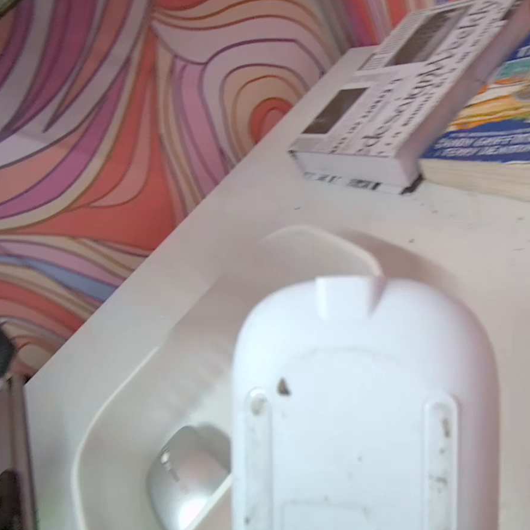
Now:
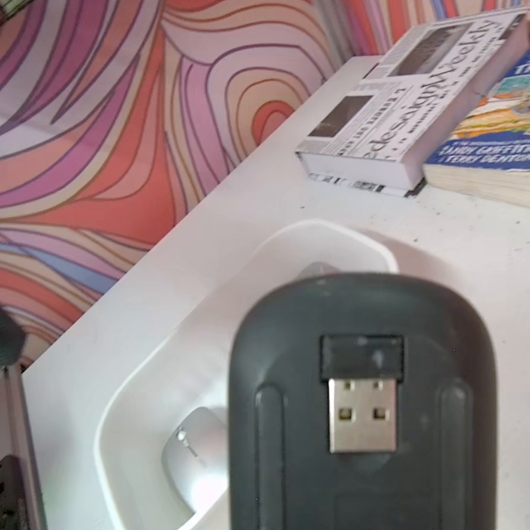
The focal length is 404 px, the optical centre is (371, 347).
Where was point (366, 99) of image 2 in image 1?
[361, 92]
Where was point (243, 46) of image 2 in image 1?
[237, 43]
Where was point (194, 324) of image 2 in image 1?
[181, 335]
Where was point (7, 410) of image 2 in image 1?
[9, 423]
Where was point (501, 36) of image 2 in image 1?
[502, 17]
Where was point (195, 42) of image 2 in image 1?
[188, 41]
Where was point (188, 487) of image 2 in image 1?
[169, 513]
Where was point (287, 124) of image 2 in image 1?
[283, 122]
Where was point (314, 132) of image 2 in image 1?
[308, 129]
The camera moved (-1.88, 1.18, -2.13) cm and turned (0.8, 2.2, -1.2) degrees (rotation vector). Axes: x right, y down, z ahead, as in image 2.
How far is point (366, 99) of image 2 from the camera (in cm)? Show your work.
Same point in image 1: (361, 92)
Lens distortion: small, but non-square pixels can throw off triangulation
Estimated depth ≈ 50.0 cm
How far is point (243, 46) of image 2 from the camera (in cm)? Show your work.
Same point in image 1: (237, 43)
Lens distortion: small, but non-square pixels can throw off triangulation
Estimated depth ≈ 64.9 cm
